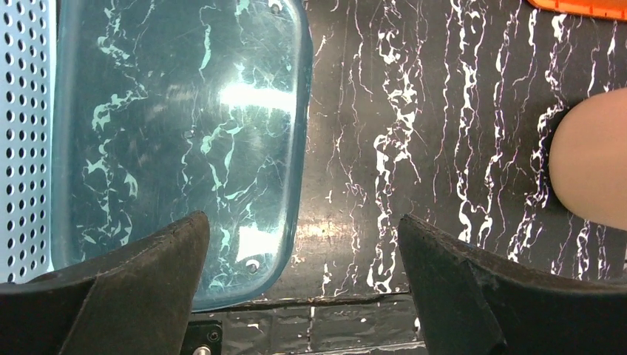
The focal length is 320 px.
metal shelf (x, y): not in frame
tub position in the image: (23, 133)
